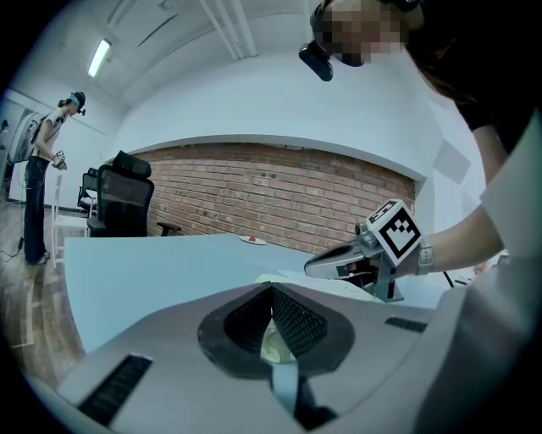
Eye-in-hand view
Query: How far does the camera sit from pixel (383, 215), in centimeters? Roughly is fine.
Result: Approximately 14 cm.
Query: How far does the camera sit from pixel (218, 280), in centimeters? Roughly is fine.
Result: Approximately 22 cm.
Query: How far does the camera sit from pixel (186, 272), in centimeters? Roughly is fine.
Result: Approximately 21 cm.
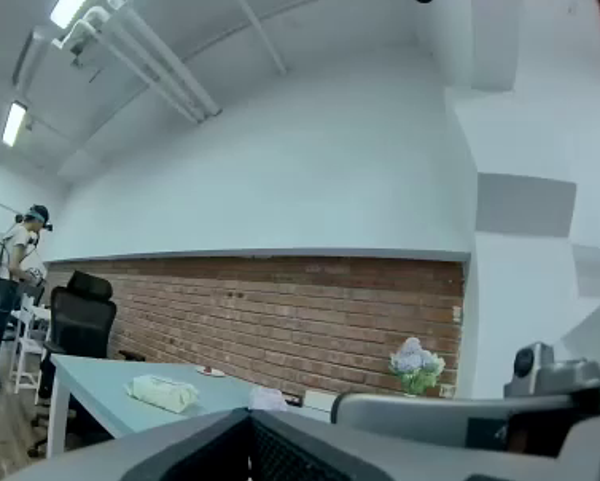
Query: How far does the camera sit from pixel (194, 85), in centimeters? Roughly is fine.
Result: Approximately 176 cm.
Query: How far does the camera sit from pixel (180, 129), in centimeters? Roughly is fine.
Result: Approximately 217 cm.
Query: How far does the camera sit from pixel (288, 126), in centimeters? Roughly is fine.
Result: Approximately 156 cm.
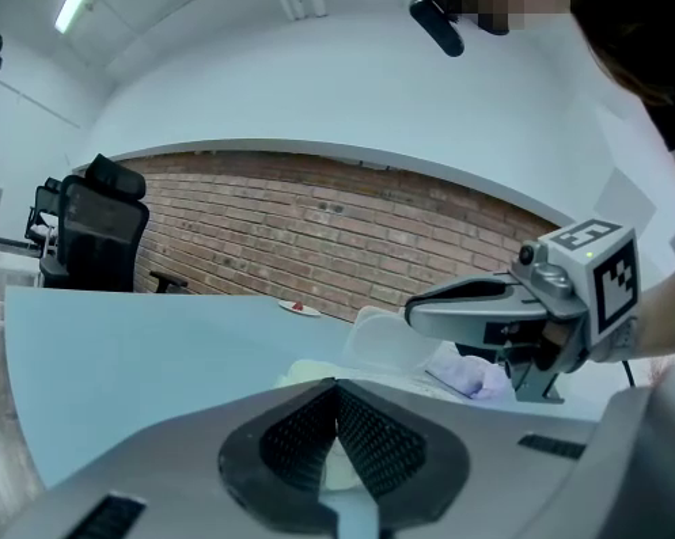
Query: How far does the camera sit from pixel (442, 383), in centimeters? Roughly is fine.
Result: Approximately 34 cm.
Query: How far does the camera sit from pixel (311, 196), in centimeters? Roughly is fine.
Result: Approximately 88 cm.
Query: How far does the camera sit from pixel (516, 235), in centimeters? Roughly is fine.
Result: Approximately 73 cm.
